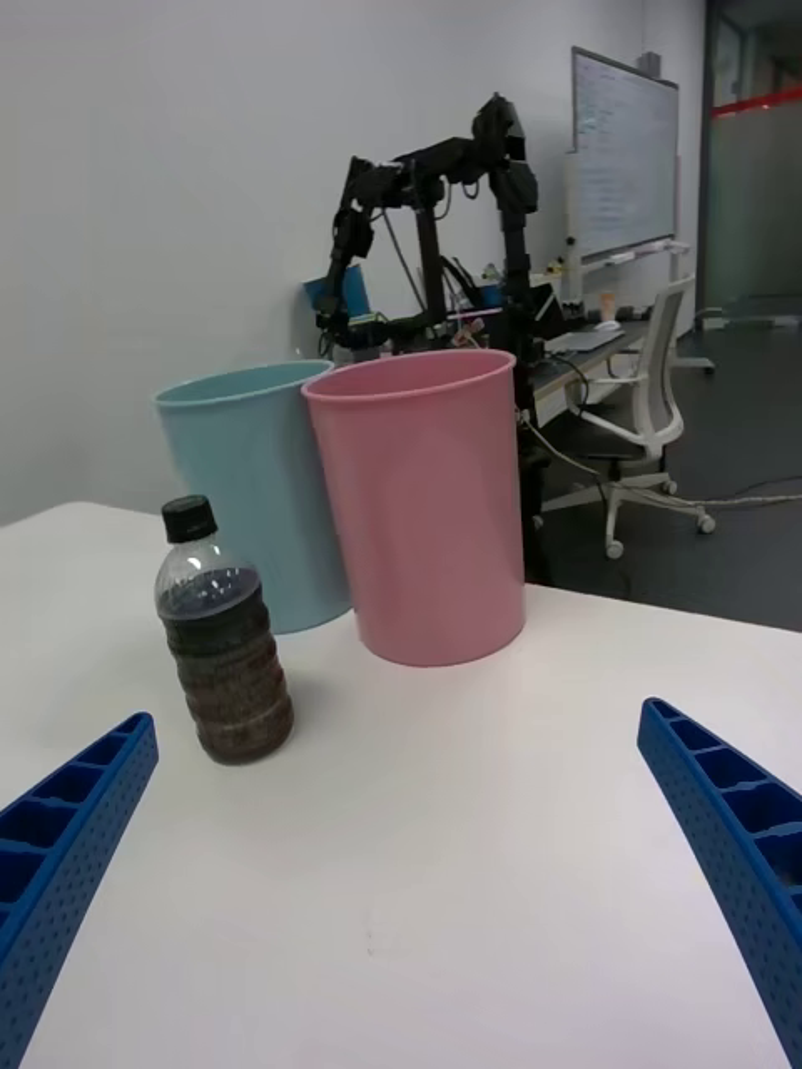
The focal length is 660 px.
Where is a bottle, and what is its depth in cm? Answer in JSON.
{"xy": [216, 622], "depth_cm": 40.5}
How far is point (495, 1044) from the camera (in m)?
0.27
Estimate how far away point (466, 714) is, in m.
0.47
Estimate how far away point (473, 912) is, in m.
0.33
